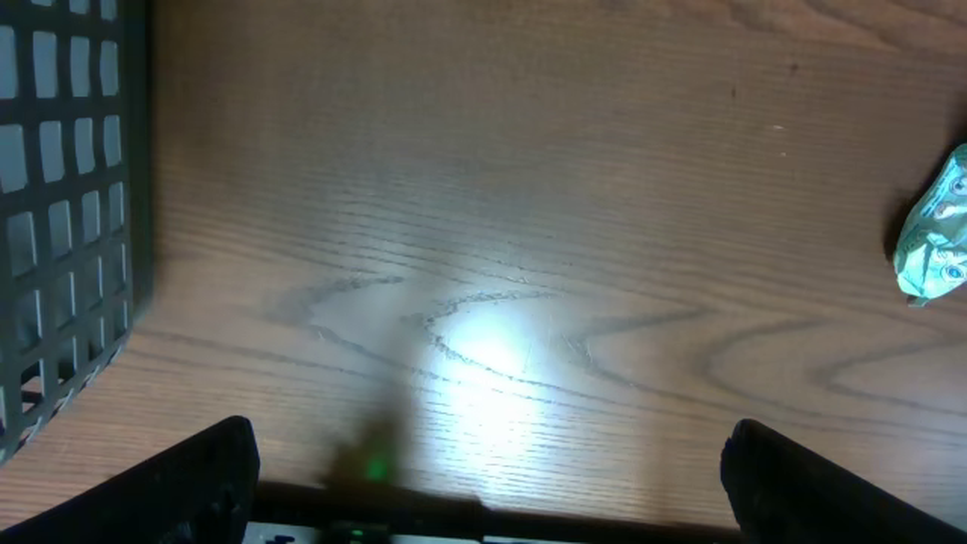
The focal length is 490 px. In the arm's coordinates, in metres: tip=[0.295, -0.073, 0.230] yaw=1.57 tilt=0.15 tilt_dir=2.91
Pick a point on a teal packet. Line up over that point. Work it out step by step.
Teal packet: pixel (931, 247)
Where the gripper would land: (474, 212)
Gap right in the image ≈ 0.280 m
Gap up in the image ≈ -0.013 m
Image right, in the arm's axes = (cos(yaw), sin(yaw)) = (cos(1.57), sin(1.57)) = (0.001, 1.000)
Image up, in the arm's axes = (-sin(yaw), cos(yaw)) = (-1.000, 0.001)
Move = gap right × image right + gap up × image up = 0.280 × (0.001, 1.000) + (-0.013) × (-1.000, 0.001) = (0.013, 0.280) m
Goal = tip + move = (0.295, -0.073) + (0.013, 0.280) = (0.308, 0.207) m
Distance to move = √(0.013² + 0.280²) = 0.280 m
Lined up already (within 0.02 m)? 0.280 ≥ 0.02, so no
